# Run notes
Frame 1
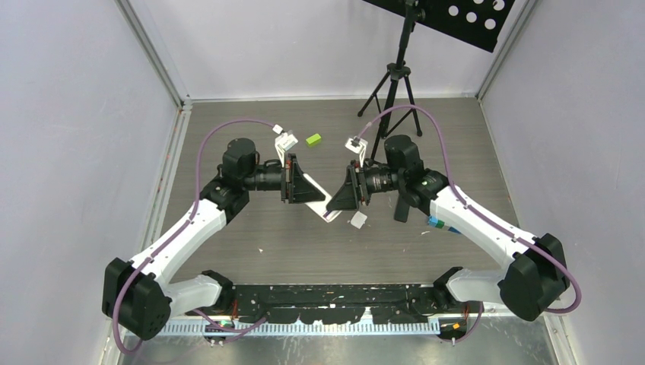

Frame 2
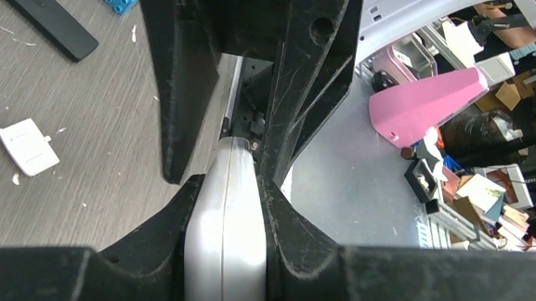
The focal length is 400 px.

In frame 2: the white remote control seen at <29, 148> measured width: 3.5 centimetres
